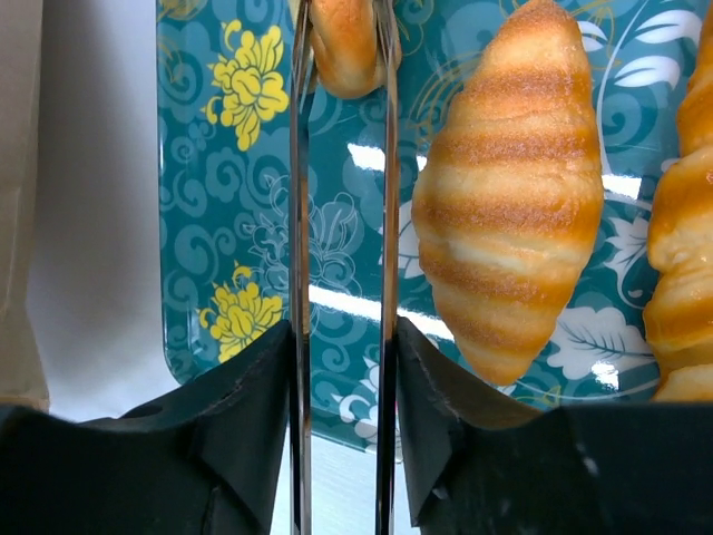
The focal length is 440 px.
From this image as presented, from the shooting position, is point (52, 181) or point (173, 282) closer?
point (173, 282)

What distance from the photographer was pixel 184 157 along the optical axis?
0.250 metres

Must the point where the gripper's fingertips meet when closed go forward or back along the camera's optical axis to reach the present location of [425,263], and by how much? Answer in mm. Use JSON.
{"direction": "forward", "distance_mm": 24}

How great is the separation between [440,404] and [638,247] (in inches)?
5.35

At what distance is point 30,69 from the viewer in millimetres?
202

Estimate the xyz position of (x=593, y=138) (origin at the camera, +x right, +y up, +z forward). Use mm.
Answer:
(78, 44, 145)

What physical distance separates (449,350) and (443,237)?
7.2cm

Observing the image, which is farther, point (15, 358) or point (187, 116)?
point (187, 116)

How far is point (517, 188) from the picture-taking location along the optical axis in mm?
139

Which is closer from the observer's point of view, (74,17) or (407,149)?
(407,149)

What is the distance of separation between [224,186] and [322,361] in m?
0.110

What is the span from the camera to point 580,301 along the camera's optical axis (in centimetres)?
18.1

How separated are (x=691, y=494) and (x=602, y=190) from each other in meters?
0.137

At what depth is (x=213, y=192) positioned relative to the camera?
24.7 centimetres

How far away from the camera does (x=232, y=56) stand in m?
0.227

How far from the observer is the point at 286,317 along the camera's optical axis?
0.243 metres

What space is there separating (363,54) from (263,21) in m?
0.087

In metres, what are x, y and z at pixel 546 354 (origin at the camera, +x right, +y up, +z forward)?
(0.082, -0.037, 0.191)

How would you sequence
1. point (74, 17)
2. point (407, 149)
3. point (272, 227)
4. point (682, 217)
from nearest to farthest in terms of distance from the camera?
point (682, 217)
point (407, 149)
point (272, 227)
point (74, 17)

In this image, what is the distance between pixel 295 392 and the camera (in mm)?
131

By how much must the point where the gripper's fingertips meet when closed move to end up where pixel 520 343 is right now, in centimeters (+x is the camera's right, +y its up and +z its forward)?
(6.5, -0.8, 1.4)

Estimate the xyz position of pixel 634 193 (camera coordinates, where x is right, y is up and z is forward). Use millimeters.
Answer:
(105, 29, 166)

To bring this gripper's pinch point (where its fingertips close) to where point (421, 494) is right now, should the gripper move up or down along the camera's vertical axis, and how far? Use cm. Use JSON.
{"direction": "down", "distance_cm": 2.2}

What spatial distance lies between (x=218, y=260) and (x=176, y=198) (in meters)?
0.045

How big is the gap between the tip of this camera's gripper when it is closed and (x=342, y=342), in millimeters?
84

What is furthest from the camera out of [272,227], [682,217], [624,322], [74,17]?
[74,17]

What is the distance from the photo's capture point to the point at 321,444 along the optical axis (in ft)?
0.825
